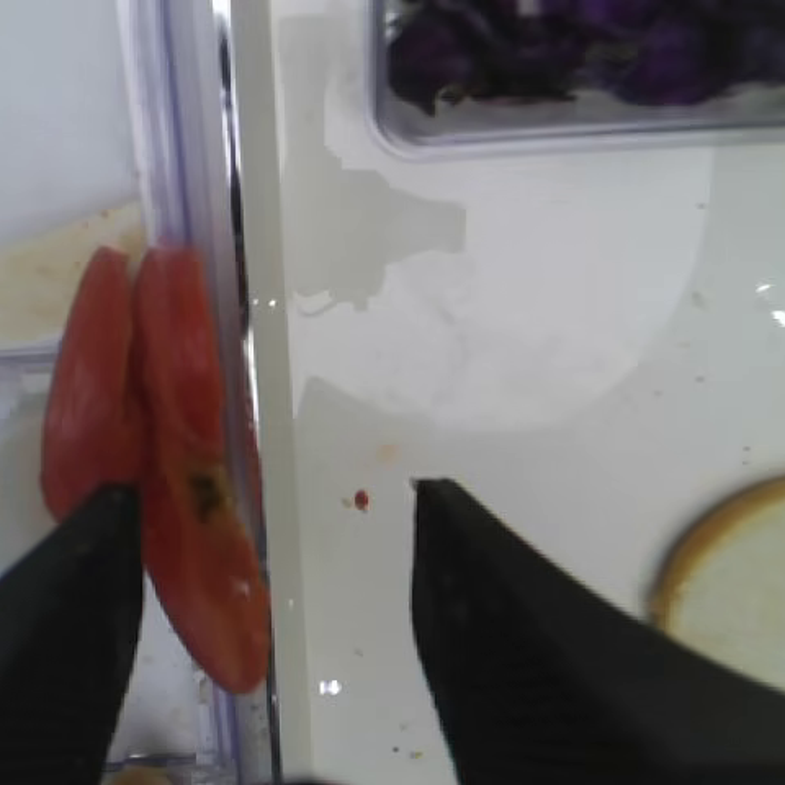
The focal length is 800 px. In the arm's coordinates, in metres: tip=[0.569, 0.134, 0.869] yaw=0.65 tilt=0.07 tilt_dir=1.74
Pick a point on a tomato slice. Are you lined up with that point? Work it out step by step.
Tomato slice: at (95, 426)
Spot straight below the gripper: (263, 364)
Gap right in the image ~ -0.033 m
Gap up in the image ~ 0.004 m
Image right, in the arm's axes = (cos(yaw), sin(yaw)) = (cos(0.65), sin(0.65)) = (0.796, 0.605)
Image up, in the arm's axes = (-sin(yaw), cos(yaw)) = (-0.605, 0.796)
Move = gap right * image right + gap up * image up = -0.033 * (0.796, 0.605) + 0.004 * (-0.605, 0.796) = (-0.029, -0.017) m
Goal = tip + move = (0.569, 0.134) + (-0.029, -0.017) = (0.540, 0.117) m
Distance to move = sqrt((-0.029)**2 + (-0.017)**2) = 0.034 m
Lined up (within 0.02 m)? 0.034 >= 0.02, so no
